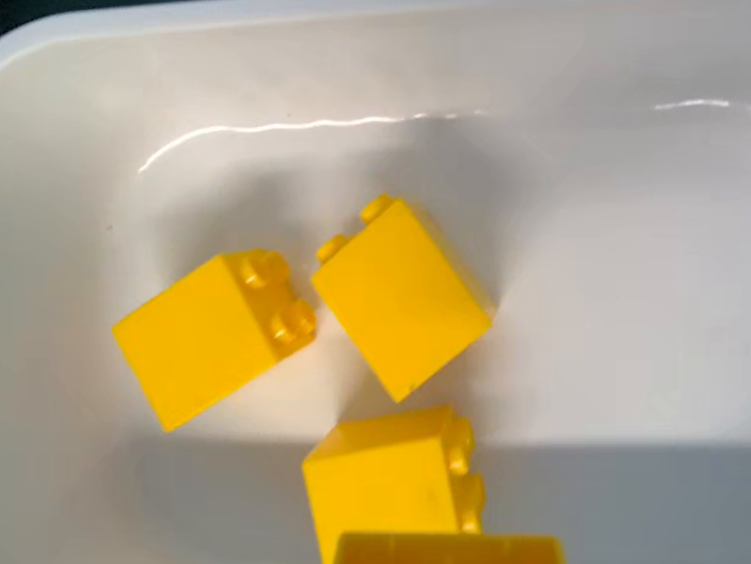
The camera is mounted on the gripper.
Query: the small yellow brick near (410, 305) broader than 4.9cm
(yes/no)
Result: no
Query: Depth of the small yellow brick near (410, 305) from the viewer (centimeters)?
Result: 17
